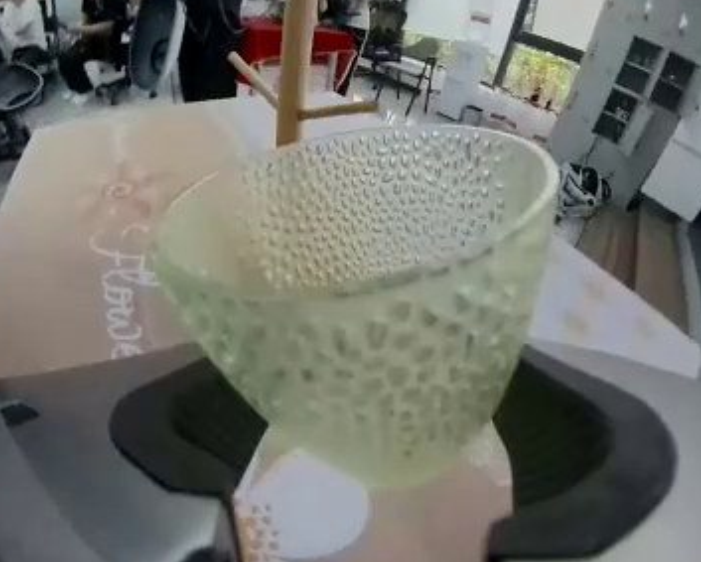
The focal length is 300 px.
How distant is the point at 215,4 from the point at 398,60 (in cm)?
250.4

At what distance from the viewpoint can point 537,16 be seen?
1.932m

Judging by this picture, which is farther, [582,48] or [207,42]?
[582,48]

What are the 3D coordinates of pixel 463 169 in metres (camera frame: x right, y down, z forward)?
(0.037, -0.035, 0.087)

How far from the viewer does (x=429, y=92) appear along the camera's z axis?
8.997 feet

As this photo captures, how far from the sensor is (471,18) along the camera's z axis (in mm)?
2013

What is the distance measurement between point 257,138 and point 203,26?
4.074 feet

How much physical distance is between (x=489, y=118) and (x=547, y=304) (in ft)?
10.226

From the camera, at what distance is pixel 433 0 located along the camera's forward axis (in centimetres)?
255.8

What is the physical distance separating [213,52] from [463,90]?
2475mm

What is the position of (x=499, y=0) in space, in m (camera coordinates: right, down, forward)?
(1.597, -2.969, 2.070)

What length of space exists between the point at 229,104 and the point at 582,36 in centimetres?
344.1

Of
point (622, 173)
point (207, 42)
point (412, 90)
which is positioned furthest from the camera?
point (412, 90)

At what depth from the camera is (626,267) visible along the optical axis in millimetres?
1372

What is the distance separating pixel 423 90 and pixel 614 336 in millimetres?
3377

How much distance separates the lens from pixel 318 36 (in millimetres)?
1266

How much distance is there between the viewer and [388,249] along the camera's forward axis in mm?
108

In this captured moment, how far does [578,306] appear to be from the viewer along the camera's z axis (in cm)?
27.1

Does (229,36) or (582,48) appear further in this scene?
(582,48)

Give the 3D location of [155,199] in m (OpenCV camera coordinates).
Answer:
(-0.213, -0.076, 0.294)

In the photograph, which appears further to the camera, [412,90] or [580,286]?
[412,90]

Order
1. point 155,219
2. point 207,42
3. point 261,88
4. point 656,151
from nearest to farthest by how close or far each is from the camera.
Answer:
point 261,88
point 155,219
point 207,42
point 656,151

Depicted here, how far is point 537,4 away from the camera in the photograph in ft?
6.072
